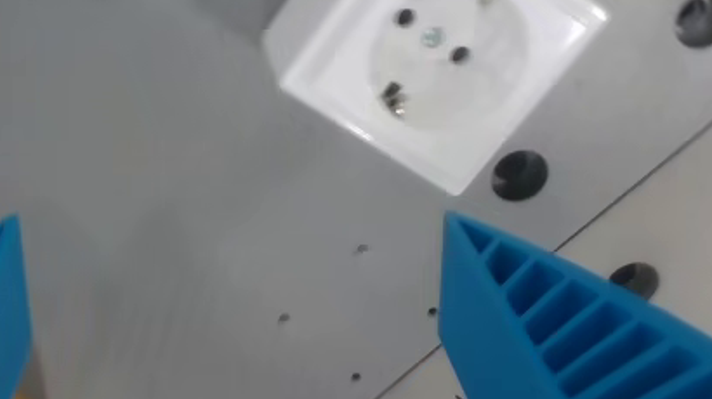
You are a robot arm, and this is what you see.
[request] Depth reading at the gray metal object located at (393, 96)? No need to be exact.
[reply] 28 cm
